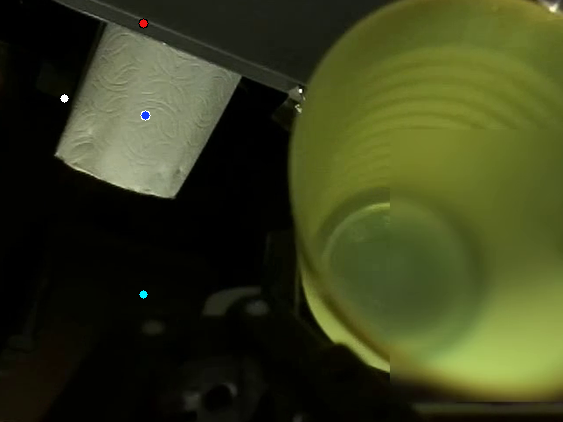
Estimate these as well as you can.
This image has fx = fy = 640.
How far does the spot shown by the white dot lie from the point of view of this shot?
About 1460 millimeters
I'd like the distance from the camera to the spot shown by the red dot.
About 427 millimeters
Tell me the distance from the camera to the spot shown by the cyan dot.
About 1125 millimeters
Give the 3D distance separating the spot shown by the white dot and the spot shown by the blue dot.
About 945 millimeters
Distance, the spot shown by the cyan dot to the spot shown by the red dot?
About 763 millimeters
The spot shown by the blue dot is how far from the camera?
About 603 millimeters
